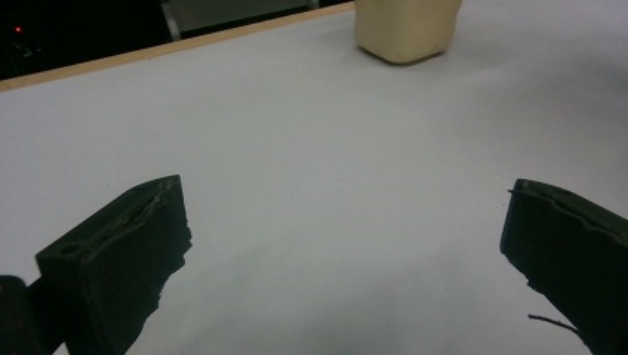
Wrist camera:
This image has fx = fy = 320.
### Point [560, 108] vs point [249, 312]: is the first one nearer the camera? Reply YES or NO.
NO

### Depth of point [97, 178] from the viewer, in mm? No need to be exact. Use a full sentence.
Judging by eye, point [97, 178] is 216 mm from the camera.

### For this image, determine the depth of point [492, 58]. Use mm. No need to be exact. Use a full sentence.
Point [492, 58] sits 321 mm from the camera.

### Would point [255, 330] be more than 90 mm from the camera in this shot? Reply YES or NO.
YES

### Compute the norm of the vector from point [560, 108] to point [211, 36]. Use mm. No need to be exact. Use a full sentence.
The vector from point [560, 108] to point [211, 36] has a length of 424 mm.

